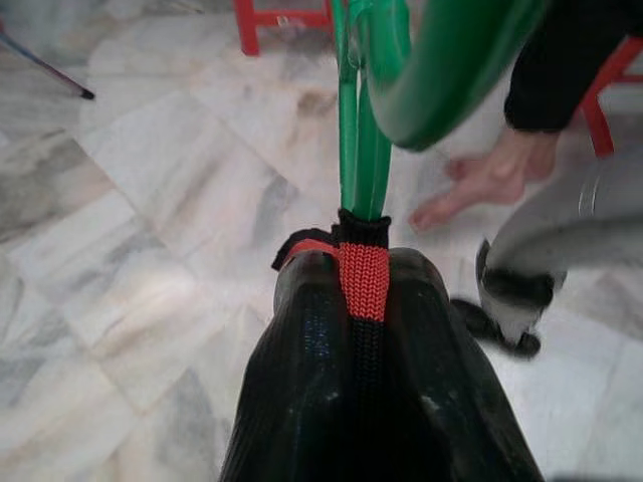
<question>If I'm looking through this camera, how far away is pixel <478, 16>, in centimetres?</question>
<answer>5.2 cm.</answer>
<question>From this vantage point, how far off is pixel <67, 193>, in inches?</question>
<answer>40.6 in.</answer>
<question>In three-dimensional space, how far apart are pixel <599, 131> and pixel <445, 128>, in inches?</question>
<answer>36.8 in.</answer>
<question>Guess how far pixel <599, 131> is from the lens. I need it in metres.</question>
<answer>0.806 m.</answer>
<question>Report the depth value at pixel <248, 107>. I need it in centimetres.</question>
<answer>107.4 cm.</answer>
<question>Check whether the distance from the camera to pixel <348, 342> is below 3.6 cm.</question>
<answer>No.</answer>
